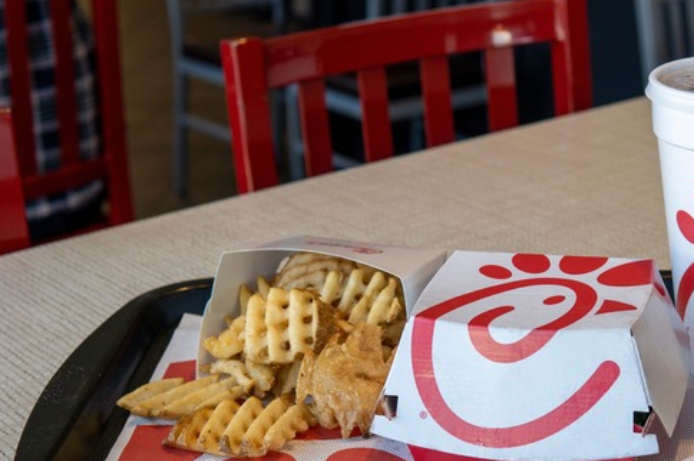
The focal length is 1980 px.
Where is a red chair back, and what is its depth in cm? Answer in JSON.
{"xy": [395, 49], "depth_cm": 175.7}
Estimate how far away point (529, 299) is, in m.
1.07
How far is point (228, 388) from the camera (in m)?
1.15
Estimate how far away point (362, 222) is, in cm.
151.6
